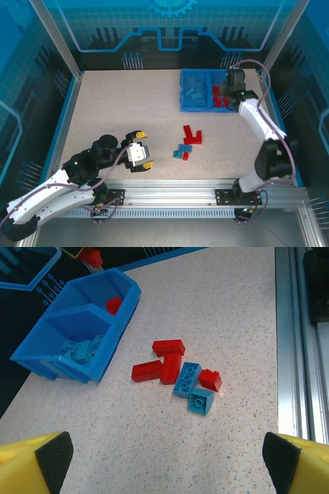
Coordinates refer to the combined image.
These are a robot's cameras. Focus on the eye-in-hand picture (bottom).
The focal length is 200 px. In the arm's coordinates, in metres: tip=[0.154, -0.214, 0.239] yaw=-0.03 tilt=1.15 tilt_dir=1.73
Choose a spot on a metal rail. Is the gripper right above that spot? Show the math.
Metal rail: pixel (294, 350)
Where the gripper would land: (235, 491)
Error right in the image ≈ 0.136 m
Error up in the image ≈ 0.204 m
Image right, in the arm's axes = (cos(yaw), sin(yaw)) = (cos(-0.03), sin(-0.03)) = (1.000, -0.030)
Image up, in the arm's axes = (-sin(yaw), cos(yaw)) = (0.030, 1.000)
Move = error right * image right + error up * image up = 0.136 * (1.000, -0.030) + 0.204 * (0.030, 1.000) = (0.142, 0.200) m
Goal = tip + move = (0.154, -0.214) + (0.142, 0.200) = (0.296, -0.014) m
Distance to move = sqrt(0.142^2 + 0.200^2) = 0.245 m
Lined up (within 0.02 m)? 0.245 >= 0.02, so no
